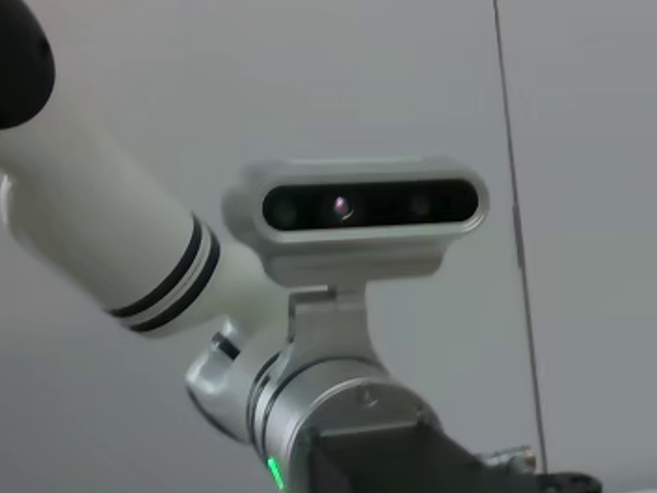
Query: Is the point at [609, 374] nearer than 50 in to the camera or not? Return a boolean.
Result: true
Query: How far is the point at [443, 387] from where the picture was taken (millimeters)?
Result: 826 mm or so.
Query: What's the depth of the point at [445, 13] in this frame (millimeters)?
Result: It's about 795 mm away.
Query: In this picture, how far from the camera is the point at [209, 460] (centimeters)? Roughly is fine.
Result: Its depth is about 84 cm.
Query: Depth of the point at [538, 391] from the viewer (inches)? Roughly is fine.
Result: Approximately 32 in.
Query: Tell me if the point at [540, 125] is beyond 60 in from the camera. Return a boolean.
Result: false
